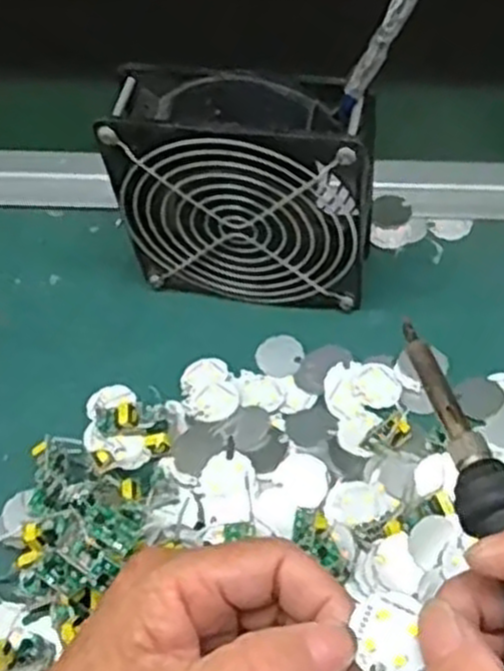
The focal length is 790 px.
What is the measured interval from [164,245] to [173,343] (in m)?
0.05

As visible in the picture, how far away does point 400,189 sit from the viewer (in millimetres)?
458

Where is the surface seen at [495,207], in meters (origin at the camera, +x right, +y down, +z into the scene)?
(0.139, -0.073, 0.449)

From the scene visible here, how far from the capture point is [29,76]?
1.937 ft

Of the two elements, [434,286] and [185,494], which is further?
[434,286]

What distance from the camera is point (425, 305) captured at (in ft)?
1.36

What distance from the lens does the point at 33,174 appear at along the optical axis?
0.50 meters

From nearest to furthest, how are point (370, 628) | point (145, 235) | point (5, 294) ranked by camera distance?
point (370, 628) → point (145, 235) → point (5, 294)

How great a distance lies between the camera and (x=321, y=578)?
240 mm

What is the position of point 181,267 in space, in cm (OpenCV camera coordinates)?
(-3.6, -3.6, 42.1)

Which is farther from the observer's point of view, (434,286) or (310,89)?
(434,286)

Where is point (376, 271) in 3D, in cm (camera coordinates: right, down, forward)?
(6.9, -3.5, 43.6)

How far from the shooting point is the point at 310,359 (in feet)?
1.33

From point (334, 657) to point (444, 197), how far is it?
0.30 metres

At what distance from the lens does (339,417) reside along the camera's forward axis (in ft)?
1.26

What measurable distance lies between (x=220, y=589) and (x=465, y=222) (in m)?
0.28

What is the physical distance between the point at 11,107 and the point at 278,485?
1.240ft

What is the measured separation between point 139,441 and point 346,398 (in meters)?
0.10

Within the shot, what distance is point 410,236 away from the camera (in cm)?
44.5

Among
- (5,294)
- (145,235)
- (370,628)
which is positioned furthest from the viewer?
(5,294)

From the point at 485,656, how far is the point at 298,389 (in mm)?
200

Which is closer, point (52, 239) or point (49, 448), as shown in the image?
point (49, 448)

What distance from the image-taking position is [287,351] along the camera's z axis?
0.41 meters
